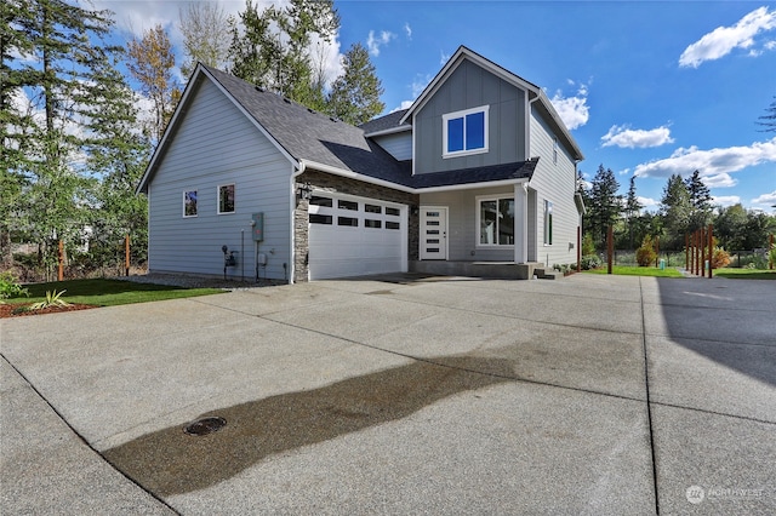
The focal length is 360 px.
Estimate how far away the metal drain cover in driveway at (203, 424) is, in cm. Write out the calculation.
Endpoints: (184, 430), (227, 421)
True size ~ 29.1 cm
Size in the image = sqrt((227 - 184)**2 + (430 - 421)**2) = 44 px
Depth = focal length * true size / size in the image = 360 * 29.1 / 44 = 238.1 cm
